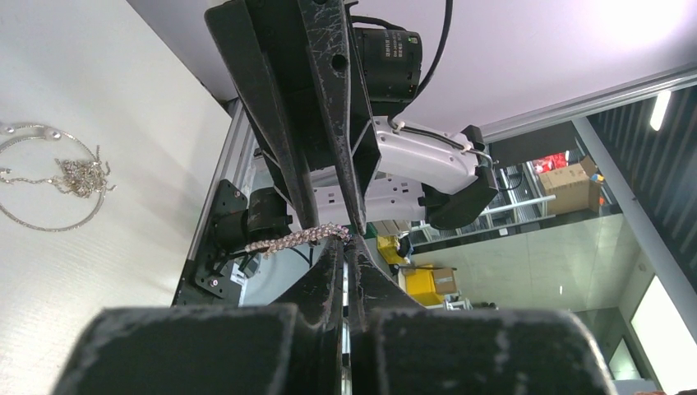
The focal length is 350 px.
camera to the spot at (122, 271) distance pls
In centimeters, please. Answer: Roughly 42.3 cm.
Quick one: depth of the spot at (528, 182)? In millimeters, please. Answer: Roughly 3998 mm.
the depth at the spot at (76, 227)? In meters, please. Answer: Approximately 0.386 m.
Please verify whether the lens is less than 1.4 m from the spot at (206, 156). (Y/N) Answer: Y
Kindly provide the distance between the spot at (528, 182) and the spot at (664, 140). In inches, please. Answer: Around 48.0 in.
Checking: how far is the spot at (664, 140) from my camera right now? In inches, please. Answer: That's 124.0 in.
